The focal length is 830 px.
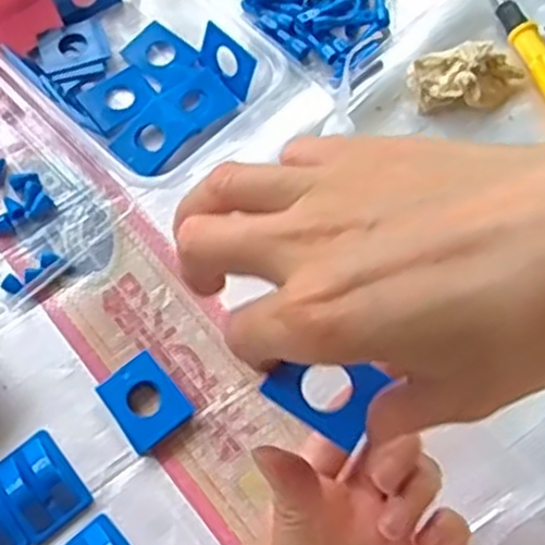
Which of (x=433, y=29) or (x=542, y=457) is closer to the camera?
(x=542, y=457)

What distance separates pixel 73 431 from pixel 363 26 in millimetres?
289

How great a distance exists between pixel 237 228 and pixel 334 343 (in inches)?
1.99

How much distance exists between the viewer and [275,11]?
1.655 ft

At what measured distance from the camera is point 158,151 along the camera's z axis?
0.469m

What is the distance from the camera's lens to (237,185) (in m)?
0.260

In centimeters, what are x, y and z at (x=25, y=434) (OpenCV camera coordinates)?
(-12.2, 8.0, 41.1)

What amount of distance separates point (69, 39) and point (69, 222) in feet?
0.405

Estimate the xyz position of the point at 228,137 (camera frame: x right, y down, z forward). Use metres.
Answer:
(-0.025, -0.079, 0.480)

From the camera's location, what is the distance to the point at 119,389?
16.25 inches

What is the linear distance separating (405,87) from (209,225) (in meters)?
0.256

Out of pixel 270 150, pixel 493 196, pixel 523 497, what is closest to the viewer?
pixel 493 196

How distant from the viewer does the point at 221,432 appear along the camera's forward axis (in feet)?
1.343

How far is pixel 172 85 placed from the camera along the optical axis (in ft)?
1.606

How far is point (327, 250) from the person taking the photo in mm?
233

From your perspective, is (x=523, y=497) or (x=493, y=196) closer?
(x=493, y=196)

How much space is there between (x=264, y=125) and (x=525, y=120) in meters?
0.152

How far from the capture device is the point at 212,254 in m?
0.260

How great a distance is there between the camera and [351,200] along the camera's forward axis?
9.40 inches

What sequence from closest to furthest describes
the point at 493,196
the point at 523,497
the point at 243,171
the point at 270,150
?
1. the point at 493,196
2. the point at 243,171
3. the point at 523,497
4. the point at 270,150

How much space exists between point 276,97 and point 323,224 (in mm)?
266

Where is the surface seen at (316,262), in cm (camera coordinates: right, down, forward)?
(1.2, -0.3, 23.4)

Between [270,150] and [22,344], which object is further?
[270,150]
